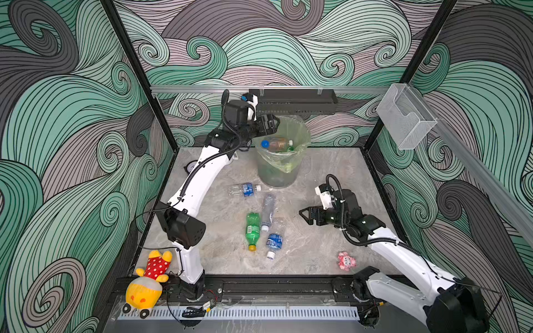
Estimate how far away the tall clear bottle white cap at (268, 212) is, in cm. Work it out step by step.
Actual size ≈ 18.9 cm
Opposite edges: (266, 231), (271, 192)
Apparent size = √((271 − 266)² + (231 − 192)²) = 39 px
Focal length ≈ 200 px
Depth = focal length × actual size ÷ apparent size = 200 × 18.9 ÷ 39 = 96.9 cm
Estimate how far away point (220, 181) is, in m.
1.083
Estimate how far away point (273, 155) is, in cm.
84.0
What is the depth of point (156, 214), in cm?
47.2
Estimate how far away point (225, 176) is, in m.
1.106
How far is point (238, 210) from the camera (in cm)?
97.3
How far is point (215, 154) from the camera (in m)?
0.510
